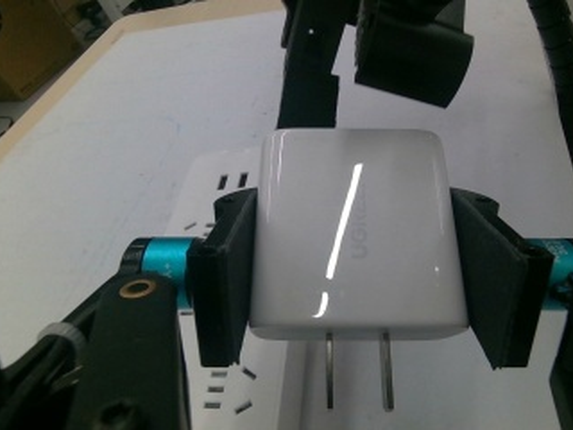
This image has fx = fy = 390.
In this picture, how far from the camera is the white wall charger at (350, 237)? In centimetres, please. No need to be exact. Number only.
8
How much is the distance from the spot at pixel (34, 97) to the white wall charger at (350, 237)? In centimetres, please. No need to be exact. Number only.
271
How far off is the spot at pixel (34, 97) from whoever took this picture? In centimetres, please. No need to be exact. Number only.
229
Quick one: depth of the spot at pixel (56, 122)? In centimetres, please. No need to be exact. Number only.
44
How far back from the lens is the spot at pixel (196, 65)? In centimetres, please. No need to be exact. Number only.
44
